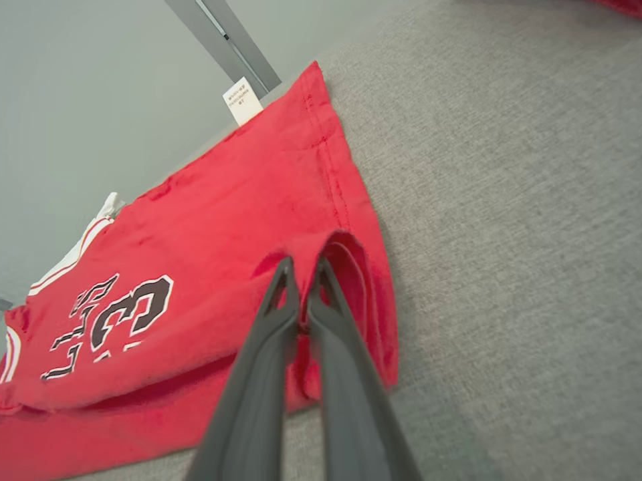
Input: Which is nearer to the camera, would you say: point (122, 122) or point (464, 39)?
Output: point (464, 39)
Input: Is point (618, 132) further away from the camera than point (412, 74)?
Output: no
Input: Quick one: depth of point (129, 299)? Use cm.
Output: 21.3 cm
